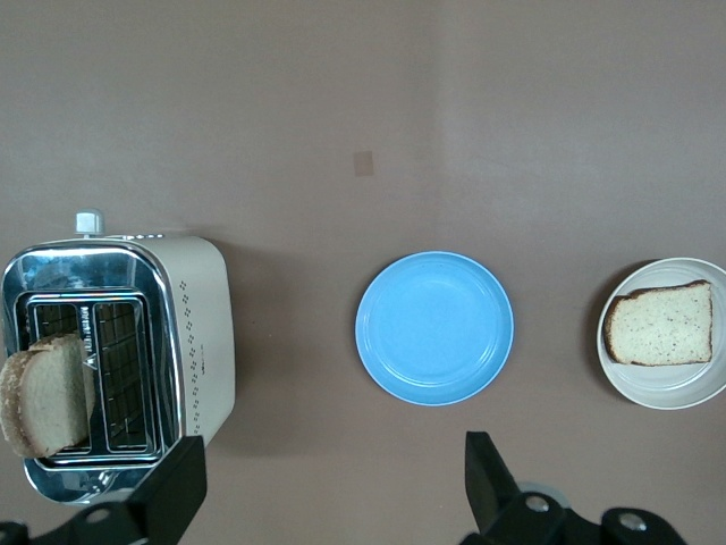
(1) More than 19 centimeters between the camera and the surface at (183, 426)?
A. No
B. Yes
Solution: B
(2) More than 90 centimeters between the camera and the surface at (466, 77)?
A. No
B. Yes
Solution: A
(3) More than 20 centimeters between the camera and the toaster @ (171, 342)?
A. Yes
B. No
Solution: A
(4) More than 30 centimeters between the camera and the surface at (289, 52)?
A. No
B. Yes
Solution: B
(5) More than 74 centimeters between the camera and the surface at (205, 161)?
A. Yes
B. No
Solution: B
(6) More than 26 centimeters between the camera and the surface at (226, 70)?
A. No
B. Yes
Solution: B
